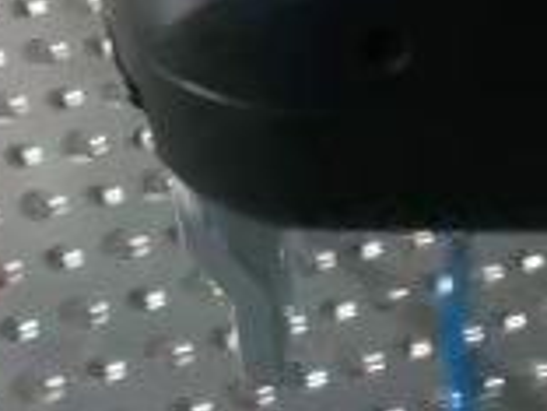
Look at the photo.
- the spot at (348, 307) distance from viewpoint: 0.252 m
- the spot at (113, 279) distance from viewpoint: 0.242 m
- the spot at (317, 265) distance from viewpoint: 0.256 m
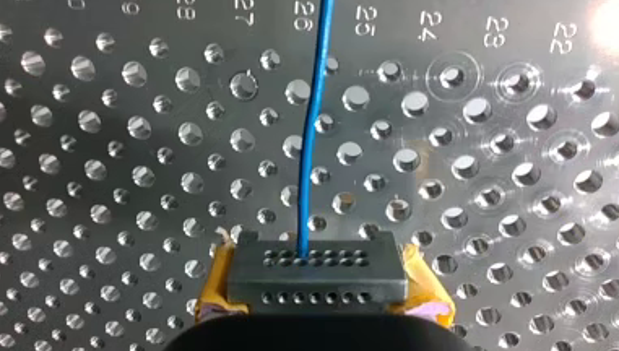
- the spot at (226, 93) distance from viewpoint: 0.174 m
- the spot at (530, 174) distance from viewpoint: 0.168 m
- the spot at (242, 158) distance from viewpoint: 0.183 m
